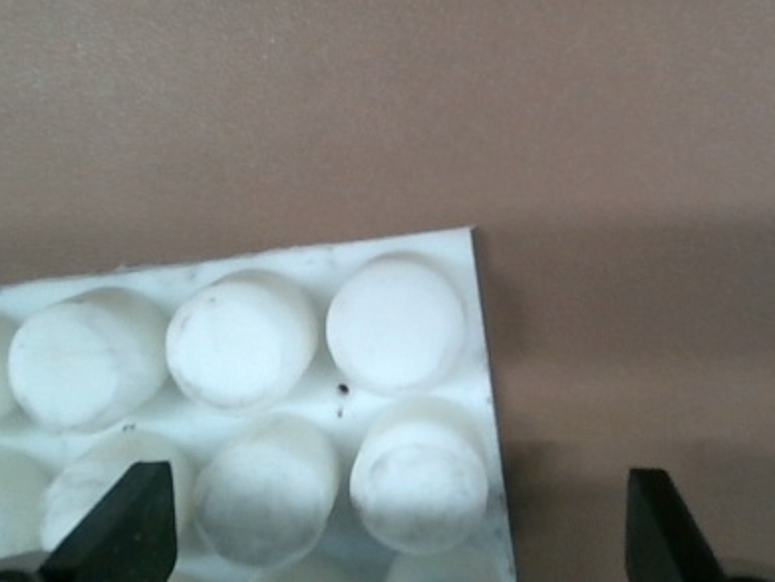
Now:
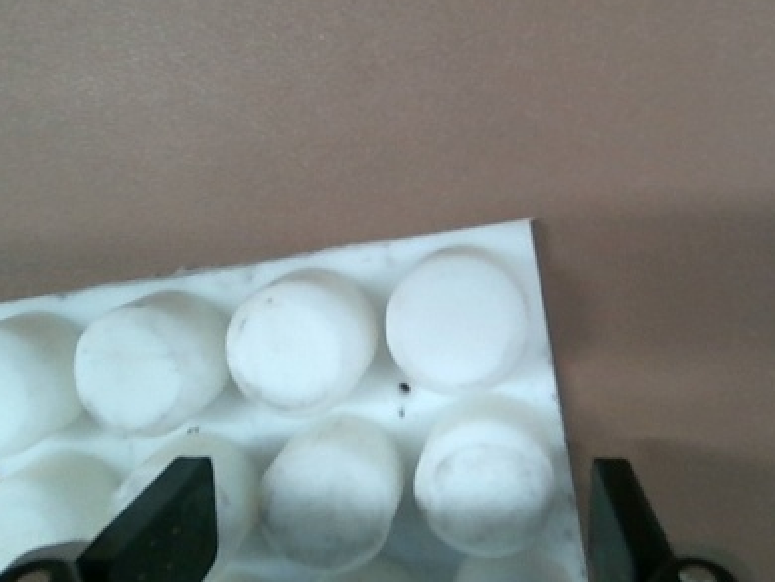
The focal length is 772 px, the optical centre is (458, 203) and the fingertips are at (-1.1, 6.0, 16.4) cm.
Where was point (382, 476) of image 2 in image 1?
[318, 475]
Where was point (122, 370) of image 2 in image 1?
[58, 366]
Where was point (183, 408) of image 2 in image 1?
[120, 405]
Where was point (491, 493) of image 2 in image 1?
[425, 492]
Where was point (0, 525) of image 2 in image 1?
out of view
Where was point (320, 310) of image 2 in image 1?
[263, 311]
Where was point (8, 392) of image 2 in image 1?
out of view
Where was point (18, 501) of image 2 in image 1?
out of view
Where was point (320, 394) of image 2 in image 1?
[260, 393]
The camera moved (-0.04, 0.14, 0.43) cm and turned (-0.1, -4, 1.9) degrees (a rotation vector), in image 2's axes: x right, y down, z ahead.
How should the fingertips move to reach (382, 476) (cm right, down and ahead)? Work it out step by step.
Same point in image 1: (318, 475)
Lens distortion: small
Without the rotation = (318, 475) rotated by (0.1, 4, -1.9) degrees = (382, 474)
Shift in y = 474 - 476 = -2 px, too small to triangulate
Estimated depth ≈ 15.6 cm
Right of the camera = (x - centre x) × depth / focal length = (382 - 458) × 15.6 / 772 = -1.5 cm
Down from the camera = (y - centre y) × depth / focal length = (476 - 203) × 15.6 / 772 = 5.5 cm
Offset = (right, down, depth) - fingertips = (-1.5, 5.5, 15.6) - (-1.1, 6.0, 16.4) = (-0.4, -0.5, -0.8) cm
Between the fingers? yes
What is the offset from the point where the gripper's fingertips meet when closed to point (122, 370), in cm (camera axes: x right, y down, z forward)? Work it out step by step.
Same point in image 1: (58, 366)
Lens distortion: small
Without the rotation = (58, 366) rotated by (0.1, 4, -1.9) degrees = (130, 371)
Shift in x = 130 - 122 = 8 px, too small to triangulate
Estimated depth ≈ 15.0 cm
Right of the camera = (x - centre x) × depth / focal length = (122 - 458) × 15.0 / 772 = -6.5 cm
Down from the camera = (y - centre y) × depth / focal length = (370 - 203) × 15.0 / 772 = 3.2 cm
Offset = (right, down, depth) - fingertips = (-6.5, 3.2, 15.0) - (-1.1, 6.0, 16.4) = (-5.4, -2.8, -1.4) cm
Between the fingers? no
